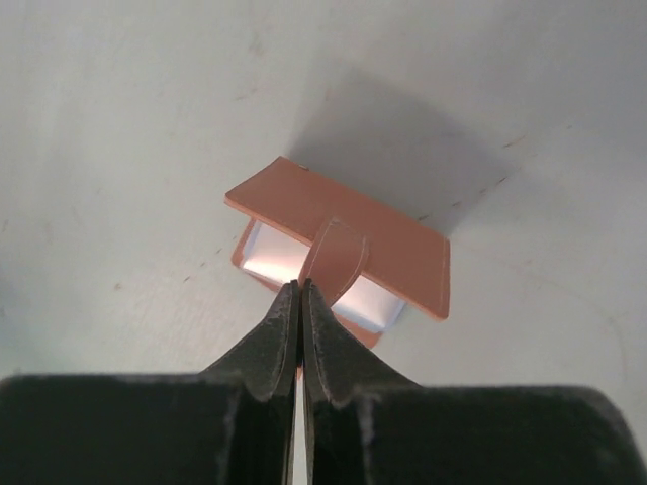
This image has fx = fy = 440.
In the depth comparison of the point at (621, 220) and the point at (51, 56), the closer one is the point at (621, 220).
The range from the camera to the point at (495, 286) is 9.7 in.
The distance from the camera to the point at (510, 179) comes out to 9.3 in.
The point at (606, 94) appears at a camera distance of 8.6 in.
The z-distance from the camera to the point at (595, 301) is 9.3 in.
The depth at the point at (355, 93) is 9.6 in.
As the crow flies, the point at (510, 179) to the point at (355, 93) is 3.8 in.
